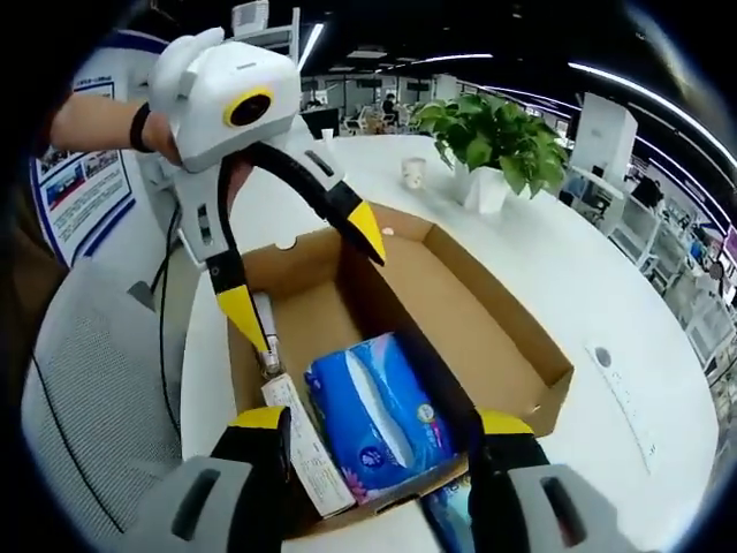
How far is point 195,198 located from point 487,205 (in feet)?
1.948

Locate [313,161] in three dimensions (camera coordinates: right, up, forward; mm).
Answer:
(-45, 92, 144)

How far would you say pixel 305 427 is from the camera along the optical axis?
155 millimetres

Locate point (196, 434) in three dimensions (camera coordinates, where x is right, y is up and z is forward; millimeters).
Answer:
(-205, -155, 181)

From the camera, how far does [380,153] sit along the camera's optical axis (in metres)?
0.920

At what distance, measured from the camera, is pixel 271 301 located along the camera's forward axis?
31.6 centimetres

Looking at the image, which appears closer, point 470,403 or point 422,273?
point 470,403

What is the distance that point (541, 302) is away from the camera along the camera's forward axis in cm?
33.8

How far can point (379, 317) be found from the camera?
0.257 meters

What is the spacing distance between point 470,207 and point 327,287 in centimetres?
42.1

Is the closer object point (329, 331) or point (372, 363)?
point (372, 363)

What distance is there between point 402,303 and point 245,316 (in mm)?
132

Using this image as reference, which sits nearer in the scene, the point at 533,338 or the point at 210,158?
the point at 210,158

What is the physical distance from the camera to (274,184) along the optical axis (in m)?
0.659

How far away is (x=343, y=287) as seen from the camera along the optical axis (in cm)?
33.8

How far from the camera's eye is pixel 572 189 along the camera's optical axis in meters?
2.571

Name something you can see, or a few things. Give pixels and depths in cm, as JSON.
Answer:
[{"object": "small paper cup", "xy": [412, 173], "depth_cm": 59.1}, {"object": "potted green plant", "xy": [491, 144], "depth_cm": 37.9}, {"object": "open cardboard shoe box", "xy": [507, 334], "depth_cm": 27.2}]

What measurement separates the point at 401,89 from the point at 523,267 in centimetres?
669.7
